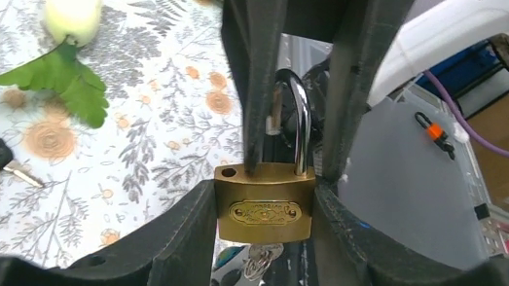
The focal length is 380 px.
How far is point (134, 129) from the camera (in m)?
0.437
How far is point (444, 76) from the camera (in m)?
2.498
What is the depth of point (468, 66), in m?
2.379
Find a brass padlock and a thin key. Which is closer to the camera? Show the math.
Brass padlock: at (266, 205), depth ≈ 13.7 cm
Thin key: at (13, 166), depth ≈ 34.4 cm
Comparison: 13.7 < 34.4
Closer to the camera: brass padlock
